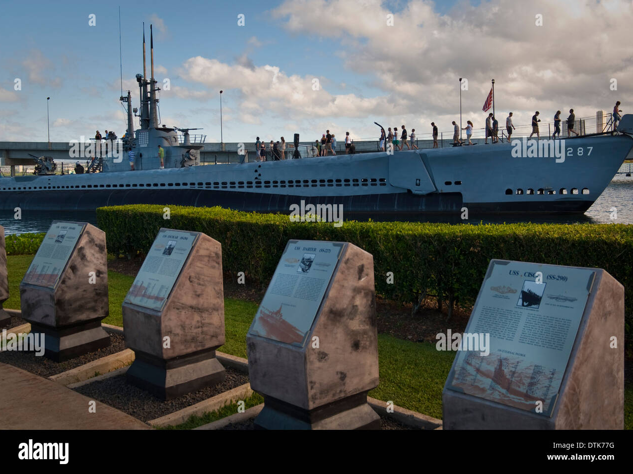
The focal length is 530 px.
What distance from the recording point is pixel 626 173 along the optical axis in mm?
77395

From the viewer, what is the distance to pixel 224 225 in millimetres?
11601

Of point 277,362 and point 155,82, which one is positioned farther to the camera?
point 155,82

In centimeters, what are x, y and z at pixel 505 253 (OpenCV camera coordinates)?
(271, 23, 762)

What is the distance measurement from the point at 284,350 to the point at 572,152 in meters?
23.5

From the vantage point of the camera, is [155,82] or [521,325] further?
[155,82]

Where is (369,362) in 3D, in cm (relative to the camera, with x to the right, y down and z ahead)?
(46, 110, 462)

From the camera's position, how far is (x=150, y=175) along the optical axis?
34558 mm

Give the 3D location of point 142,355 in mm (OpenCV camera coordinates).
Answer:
(-1948, 1329, 5925)

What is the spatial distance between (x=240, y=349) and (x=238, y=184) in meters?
24.8

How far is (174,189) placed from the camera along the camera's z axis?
32.8 m

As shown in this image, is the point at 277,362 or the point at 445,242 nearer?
the point at 277,362

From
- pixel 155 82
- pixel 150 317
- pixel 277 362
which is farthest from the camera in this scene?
pixel 155 82

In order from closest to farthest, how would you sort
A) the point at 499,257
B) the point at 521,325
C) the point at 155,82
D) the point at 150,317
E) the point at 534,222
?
1. the point at 521,325
2. the point at 150,317
3. the point at 499,257
4. the point at 534,222
5. the point at 155,82

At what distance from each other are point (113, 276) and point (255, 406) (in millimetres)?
8951

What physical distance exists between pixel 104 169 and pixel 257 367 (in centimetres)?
3906

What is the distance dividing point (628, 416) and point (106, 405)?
204 inches

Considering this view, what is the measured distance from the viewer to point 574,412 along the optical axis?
3300 mm

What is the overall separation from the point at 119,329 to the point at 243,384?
2967mm

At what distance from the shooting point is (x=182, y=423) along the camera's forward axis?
16.5 feet

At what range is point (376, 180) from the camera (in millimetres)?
27705

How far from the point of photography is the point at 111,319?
8975 millimetres

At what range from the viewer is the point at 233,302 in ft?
34.1
